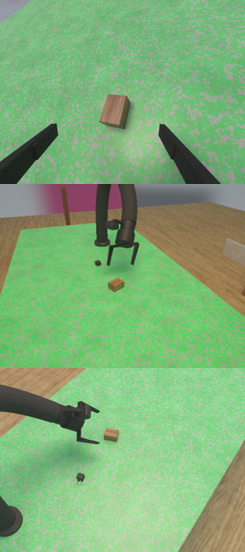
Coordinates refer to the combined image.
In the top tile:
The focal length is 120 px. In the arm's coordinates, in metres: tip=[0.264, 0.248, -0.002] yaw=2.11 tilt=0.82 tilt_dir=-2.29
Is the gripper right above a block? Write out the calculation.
Block: at (115, 111)
Where the gripper would land if lowered vertically: (126, 138)
Gap right in the image ≈ -0.008 m
Gap up in the image ≈ 0.037 m
Image right, in the arm's axes = (cos(yaw), sin(yaw)) = (cos(2.11), sin(2.11)) = (-0.513, 0.858)
Image up, in the arm's axes = (-sin(yaw), cos(yaw)) = (-0.858, -0.513)
Move = gap right · image right + gap up · image up = -0.008 · (-0.513, 0.858) + 0.037 · (-0.858, -0.513) = (-0.028, -0.026) m
New position = tip + move = (0.264, 0.248) + (-0.028, -0.026) = (0.236, 0.222) m
Length of the move = √((-0.028)² + (-0.026)²) = 0.038 m
Lined up (within 0.02 m)? 0.038 ≥ 0.02, so no
